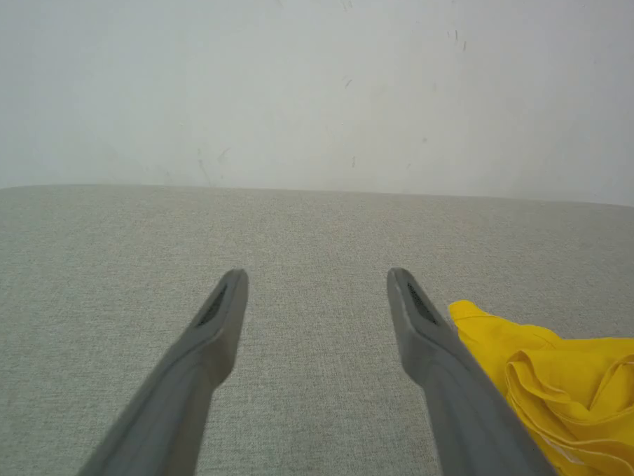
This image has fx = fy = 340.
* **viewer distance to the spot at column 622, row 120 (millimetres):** 630
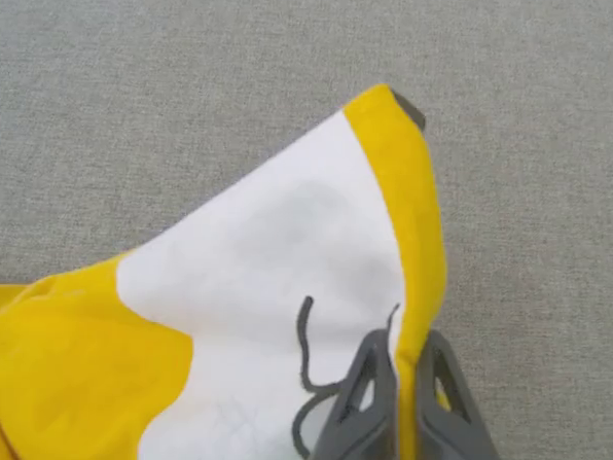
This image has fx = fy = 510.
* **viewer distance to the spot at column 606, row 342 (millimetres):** 184
